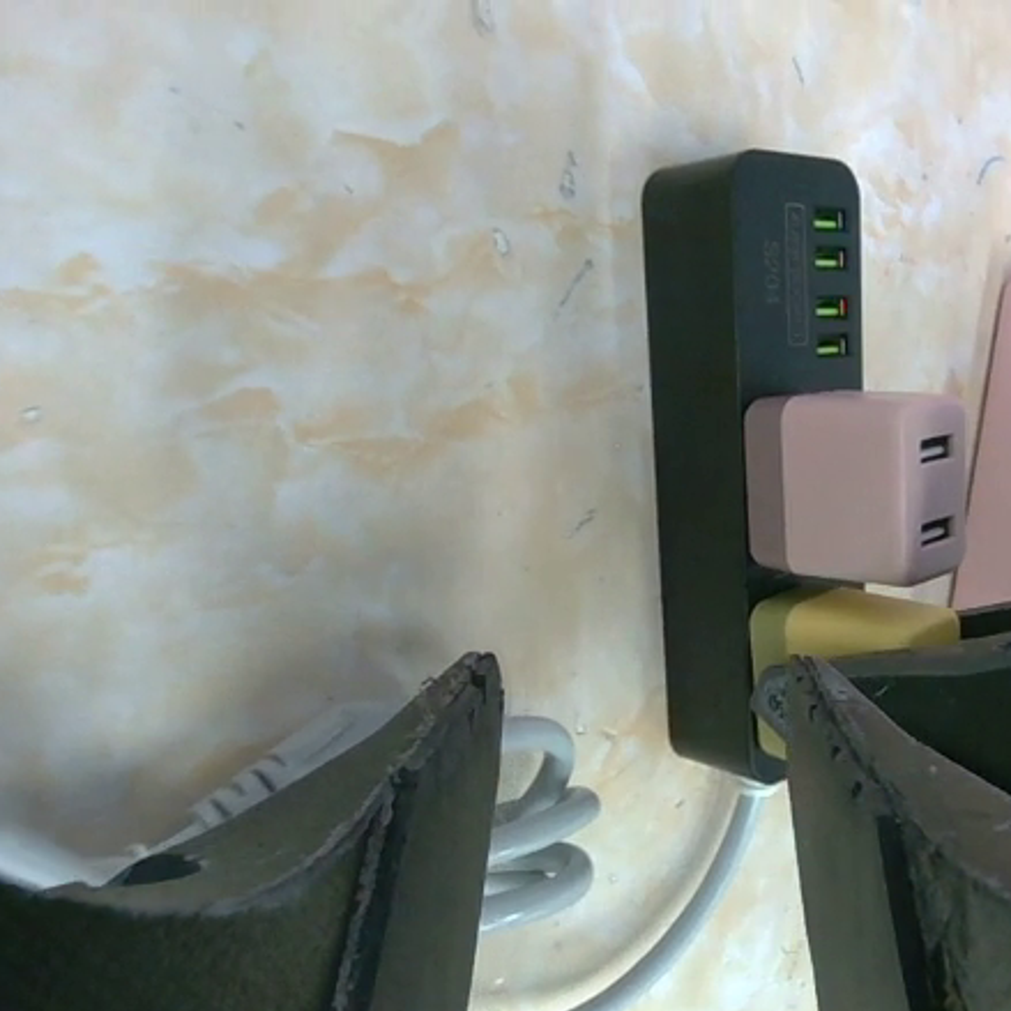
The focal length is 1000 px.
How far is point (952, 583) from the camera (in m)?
0.36
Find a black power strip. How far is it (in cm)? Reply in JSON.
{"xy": [751, 213], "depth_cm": 23.0}
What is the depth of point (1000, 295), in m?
0.36
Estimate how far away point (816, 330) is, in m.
0.25
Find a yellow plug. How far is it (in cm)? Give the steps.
Position in the image: (825, 622)
Edges: (752, 638), (930, 605)
Span in the image = √((930 - 752)² + (638 - 605)²) = 181 px
Physical span ≈ 4.3 cm
Distance from the camera = focal length · physical span / span in the image = 1000 · 4.3 / 181 = 23.8 cm
